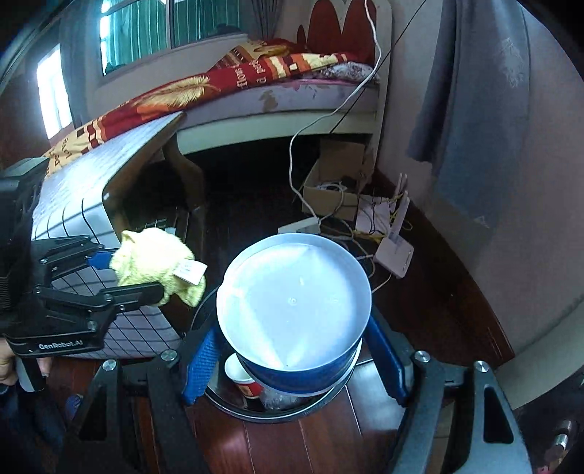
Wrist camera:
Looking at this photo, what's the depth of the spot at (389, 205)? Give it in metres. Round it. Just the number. 0.80
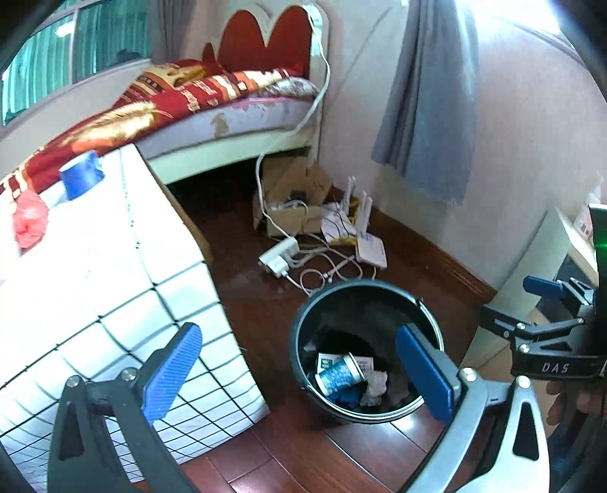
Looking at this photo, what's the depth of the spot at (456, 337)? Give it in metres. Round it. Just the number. 0.55
